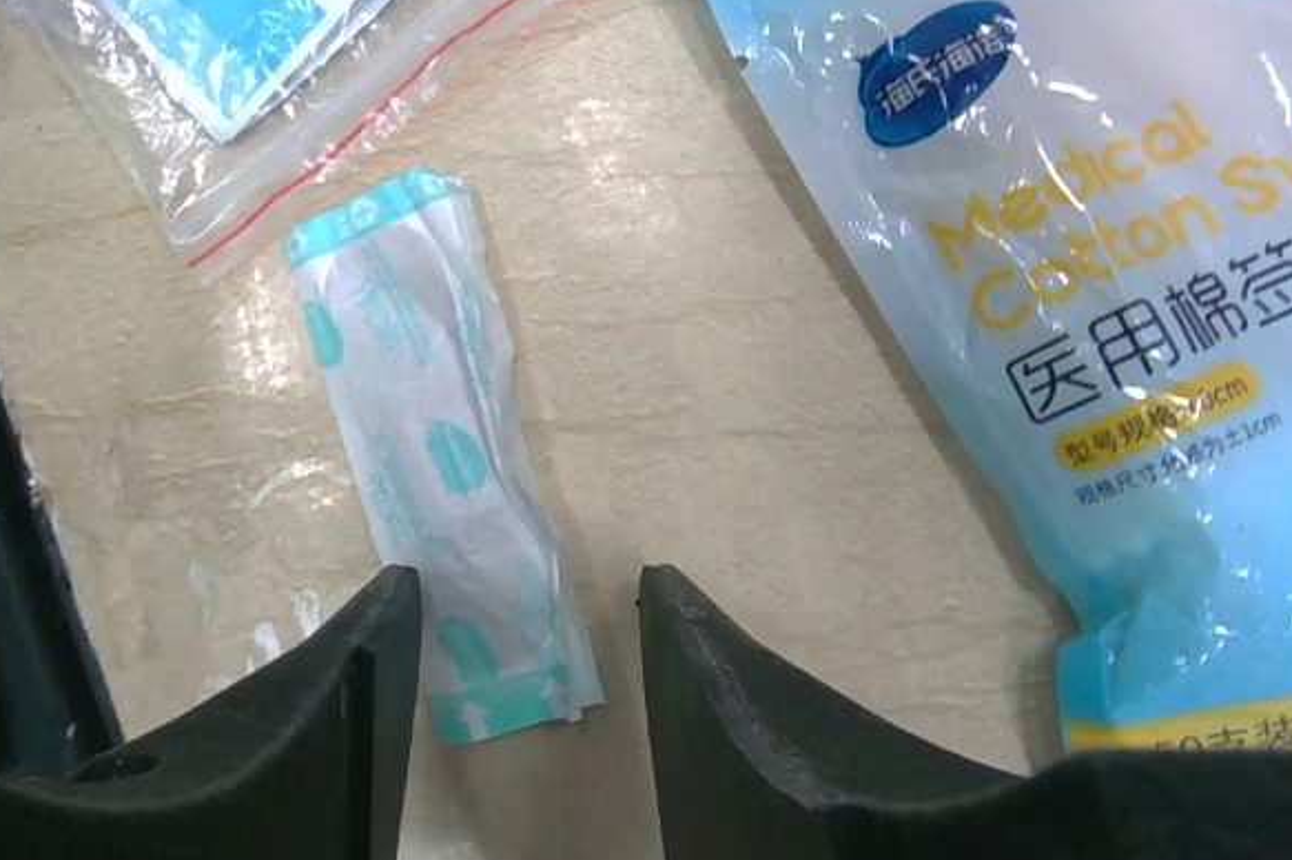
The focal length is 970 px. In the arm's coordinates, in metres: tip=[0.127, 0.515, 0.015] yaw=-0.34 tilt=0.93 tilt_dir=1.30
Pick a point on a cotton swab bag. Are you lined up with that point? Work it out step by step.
Cotton swab bag: at (1118, 147)
Where the gripper would land if lowered straight down: (528, 583)
Error right in the picture ≈ 0.082 m
Error up in the picture ≈ 0.061 m
Picture right, in the arm's axes = (cos(yaw), sin(yaw)) = (cos(-0.34), sin(-0.34)) = (0.943, -0.333)
Picture up, in the arm's axes = (-sin(yaw), cos(yaw)) = (0.333, 0.943)
Move = error right × picture right + error up × picture up = 0.082 × (0.943, -0.333) + 0.061 × (0.333, 0.943) = (0.098, 0.030) m
Target = tip + move = (0.127, 0.515) + (0.098, 0.030) = (0.225, 0.545) m
Distance to move = √(0.098² + 0.030²) = 0.102 m
Lined up (within 0.02 m)? 0.102 ≥ 0.02, so no
